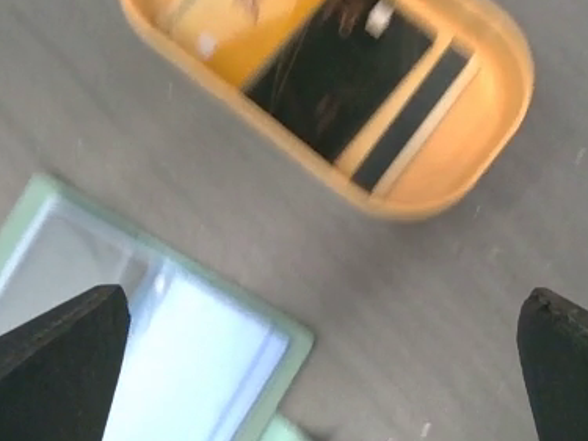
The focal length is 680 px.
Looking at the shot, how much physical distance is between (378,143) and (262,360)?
0.12 m

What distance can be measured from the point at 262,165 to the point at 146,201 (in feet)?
0.20

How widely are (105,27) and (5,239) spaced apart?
116 mm

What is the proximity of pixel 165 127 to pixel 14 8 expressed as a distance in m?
0.10

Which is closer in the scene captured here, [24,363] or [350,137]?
[24,363]

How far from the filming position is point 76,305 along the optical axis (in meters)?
0.13

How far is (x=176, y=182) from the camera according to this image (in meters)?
0.34

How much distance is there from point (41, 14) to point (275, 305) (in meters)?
0.19

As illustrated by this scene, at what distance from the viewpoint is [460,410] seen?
0.32 m

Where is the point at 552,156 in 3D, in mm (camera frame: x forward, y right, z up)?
(325, 127, 31)

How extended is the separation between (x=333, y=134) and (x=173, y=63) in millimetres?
90

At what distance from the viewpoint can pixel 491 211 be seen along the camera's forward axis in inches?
12.83

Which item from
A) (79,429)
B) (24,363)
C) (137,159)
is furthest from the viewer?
(137,159)

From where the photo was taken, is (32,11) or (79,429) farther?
(32,11)

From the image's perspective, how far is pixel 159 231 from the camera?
0.34 metres

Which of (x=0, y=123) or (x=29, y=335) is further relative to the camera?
(x=0, y=123)

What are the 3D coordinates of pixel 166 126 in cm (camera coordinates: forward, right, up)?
(34.2, -6.3, 4.7)

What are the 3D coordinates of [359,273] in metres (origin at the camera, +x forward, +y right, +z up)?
(0.329, 0.033, -0.026)

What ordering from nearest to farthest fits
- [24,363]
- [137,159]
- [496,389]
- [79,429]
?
1. [24,363]
2. [79,429]
3. [496,389]
4. [137,159]

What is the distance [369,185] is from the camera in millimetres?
323

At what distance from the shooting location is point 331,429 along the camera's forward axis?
0.33 meters

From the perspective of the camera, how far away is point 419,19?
0.32 meters

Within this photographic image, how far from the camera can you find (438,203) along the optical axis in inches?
11.33
